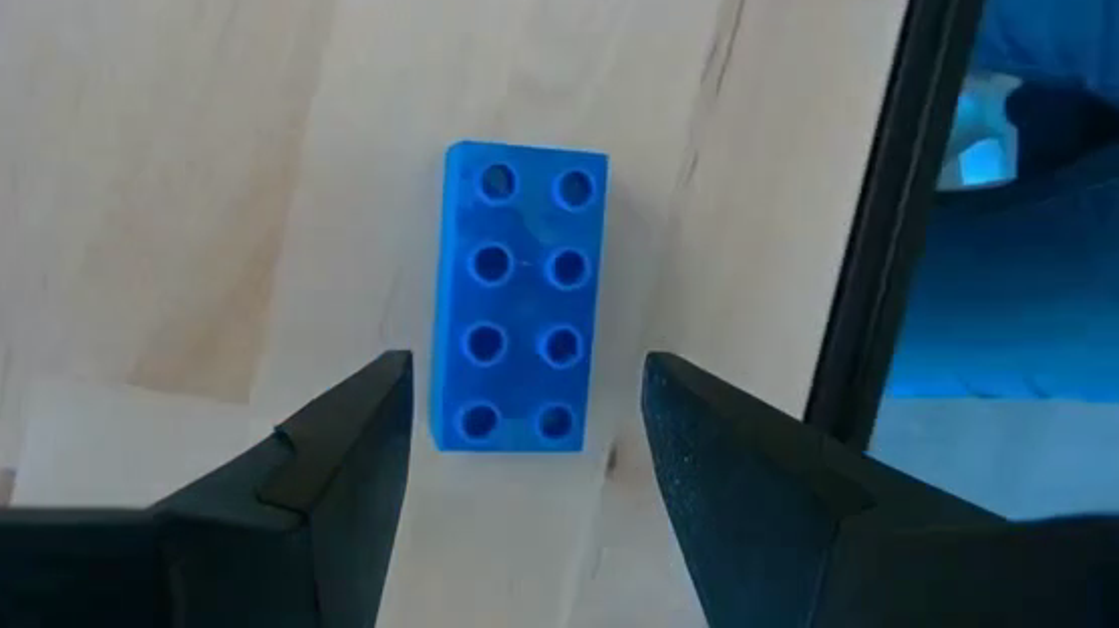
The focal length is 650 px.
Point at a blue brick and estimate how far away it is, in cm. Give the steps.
Location: (522, 296)
Opposite edges: (506, 452), (528, 144)
Apparent size = √((528 - 506)² + (452 - 144)²) = 309 px
Real size ≈ 6.3 cm
Distance = focal length × real size / apparent size = 650 × 6.3 / 309 = 13.3 cm
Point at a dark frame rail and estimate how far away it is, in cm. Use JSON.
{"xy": [888, 206], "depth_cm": 17.2}
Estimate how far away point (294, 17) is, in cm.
14.1
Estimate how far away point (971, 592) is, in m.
0.047
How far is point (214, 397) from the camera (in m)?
0.145
